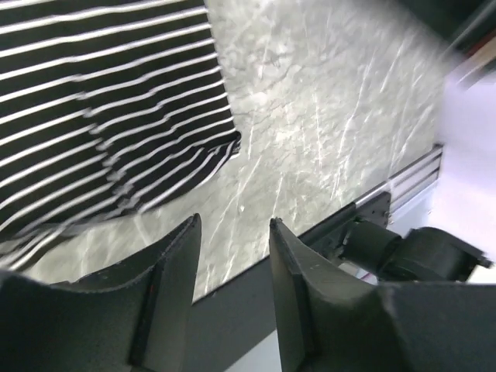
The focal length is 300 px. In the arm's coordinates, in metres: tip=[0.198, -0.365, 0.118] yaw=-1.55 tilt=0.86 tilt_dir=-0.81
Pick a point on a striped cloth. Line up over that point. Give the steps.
Striped cloth: pixel (116, 116)
Spot straight below the gripper: (153, 177)
Error right in the image ≈ -0.018 m
Error up in the image ≈ 0.043 m
Image right, in the arm's axes = (cos(yaw), sin(yaw)) = (cos(-1.55), sin(-1.55)) = (0.021, -1.000)
Image up, in the arm's axes = (-sin(yaw), cos(yaw)) = (1.000, 0.021)
Move = error right × image right + error up × image up = -0.018 × (0.021, -1.000) + 0.043 × (1.000, 0.021) = (0.043, 0.019) m
New position = tip + move = (0.198, -0.365) + (0.043, 0.019) = (0.241, -0.346) m
Length of the move = √(0.043² + 0.019²) = 0.047 m
Lined up before the move (within 0.02 m)? 0.047 ≥ 0.02, so no
